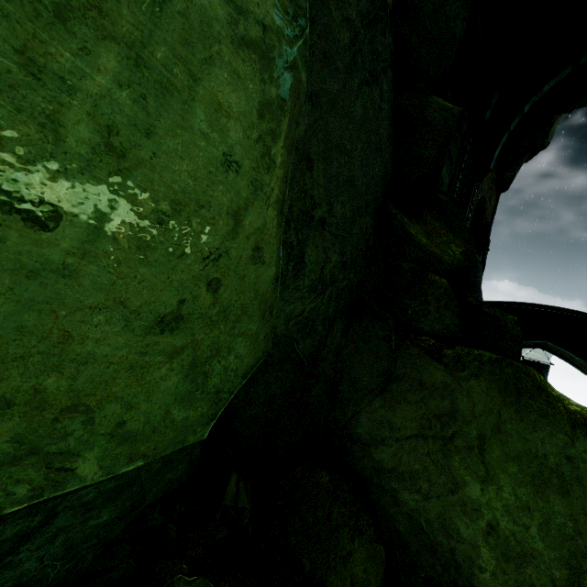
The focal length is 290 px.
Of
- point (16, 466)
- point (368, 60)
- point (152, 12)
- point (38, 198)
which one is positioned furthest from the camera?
point (368, 60)

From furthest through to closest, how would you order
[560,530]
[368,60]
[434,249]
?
[434,249], [368,60], [560,530]

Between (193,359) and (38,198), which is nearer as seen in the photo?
(38,198)

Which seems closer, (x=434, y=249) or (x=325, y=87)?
(x=325, y=87)

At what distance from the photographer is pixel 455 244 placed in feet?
21.5

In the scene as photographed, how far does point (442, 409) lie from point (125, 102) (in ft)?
13.4

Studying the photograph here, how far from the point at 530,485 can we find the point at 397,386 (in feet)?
5.20

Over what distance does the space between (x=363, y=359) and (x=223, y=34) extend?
3.61m

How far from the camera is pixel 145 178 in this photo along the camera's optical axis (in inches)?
48.6

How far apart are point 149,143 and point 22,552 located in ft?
8.61

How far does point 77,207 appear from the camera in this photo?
1.11 meters

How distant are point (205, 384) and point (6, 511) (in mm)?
998

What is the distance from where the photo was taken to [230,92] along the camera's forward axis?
4.52 feet

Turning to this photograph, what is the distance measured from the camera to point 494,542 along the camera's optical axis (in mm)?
2846

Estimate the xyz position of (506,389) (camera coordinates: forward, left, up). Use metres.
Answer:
(3.69, -2.68, -1.21)

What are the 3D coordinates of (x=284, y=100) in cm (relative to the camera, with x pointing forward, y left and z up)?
(166, 5, 109)

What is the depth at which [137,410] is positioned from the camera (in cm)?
158

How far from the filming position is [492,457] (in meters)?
3.20

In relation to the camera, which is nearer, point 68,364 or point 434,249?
point 68,364

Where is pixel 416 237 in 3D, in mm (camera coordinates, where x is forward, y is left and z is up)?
(5383, -2262, 1035)

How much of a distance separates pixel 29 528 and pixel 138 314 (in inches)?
66.9

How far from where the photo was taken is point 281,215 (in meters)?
1.97

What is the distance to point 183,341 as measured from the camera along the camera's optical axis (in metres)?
1.68
